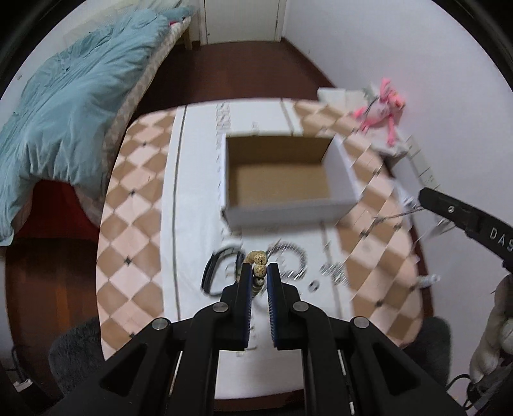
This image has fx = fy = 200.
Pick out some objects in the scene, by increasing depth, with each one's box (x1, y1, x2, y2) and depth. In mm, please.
- black bracelet: [201, 246, 245, 297]; 250 mm
- silver ring: [308, 280, 320, 292]; 260 mm
- white cardboard box: [221, 135, 361, 228]; 319 mm
- pink plush toy: [353, 78, 405, 147]; 620 mm

